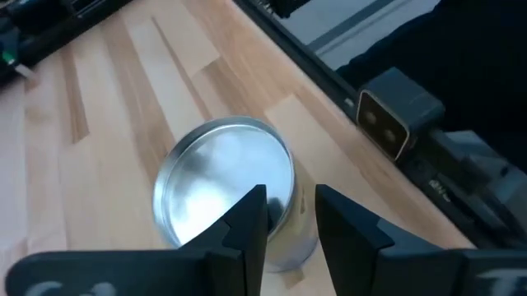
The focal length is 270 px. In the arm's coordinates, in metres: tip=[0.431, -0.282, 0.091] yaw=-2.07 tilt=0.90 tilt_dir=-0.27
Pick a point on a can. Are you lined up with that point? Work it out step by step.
Can: at (231, 156)
Going straight down, the gripper lands at: (290, 197)
Error right in the picture ~ -0.026 m
Error up in the picture ~ 0.020 m
Picture right, in the arm's axes = (cos(yaw), sin(yaw)) = (cos(-2.07), sin(-2.07)) = (-0.479, -0.878)
Picture up, in the arm's axes = (-sin(yaw), cos(yaw)) = (0.878, -0.479)
Move = error right * picture right + error up * picture up = -0.026 * (-0.479, -0.878) + 0.020 * (0.878, -0.479) = (0.030, 0.013) m
Goal = tip + move = (0.431, -0.282) + (0.030, 0.013) = (0.461, -0.269) m
Distance to move = sqrt(0.030**2 + 0.013**2) = 0.033 m
Lined up (within 0.02 m)? 0.033 >= 0.02, so no
